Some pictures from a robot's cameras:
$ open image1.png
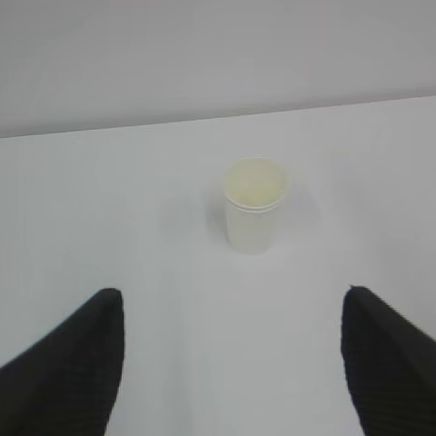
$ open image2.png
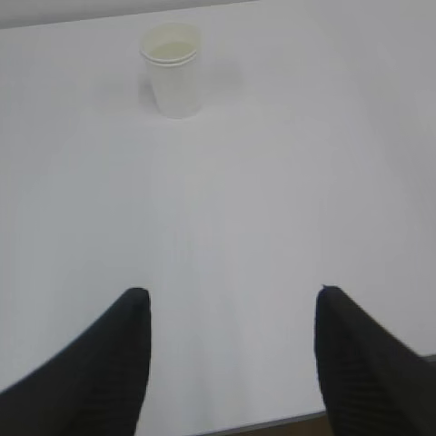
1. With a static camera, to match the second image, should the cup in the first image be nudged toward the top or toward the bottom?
toward the top
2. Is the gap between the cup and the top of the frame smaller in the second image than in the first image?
yes
